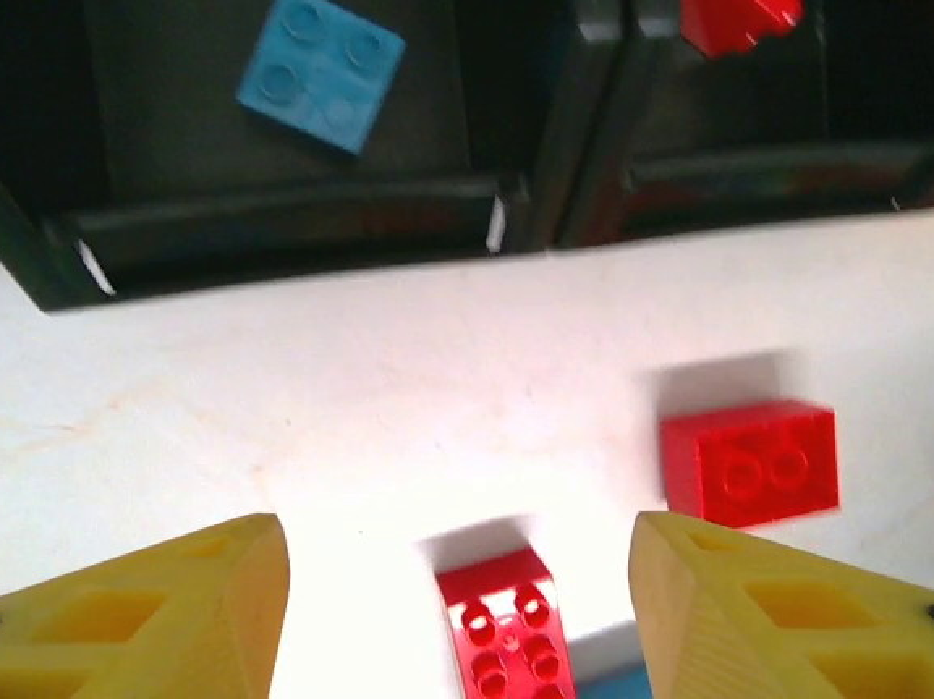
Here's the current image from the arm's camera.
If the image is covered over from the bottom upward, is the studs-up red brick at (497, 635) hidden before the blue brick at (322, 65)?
yes
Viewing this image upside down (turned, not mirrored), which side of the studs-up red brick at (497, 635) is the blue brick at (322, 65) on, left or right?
right
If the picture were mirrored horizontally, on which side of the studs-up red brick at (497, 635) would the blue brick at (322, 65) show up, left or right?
right
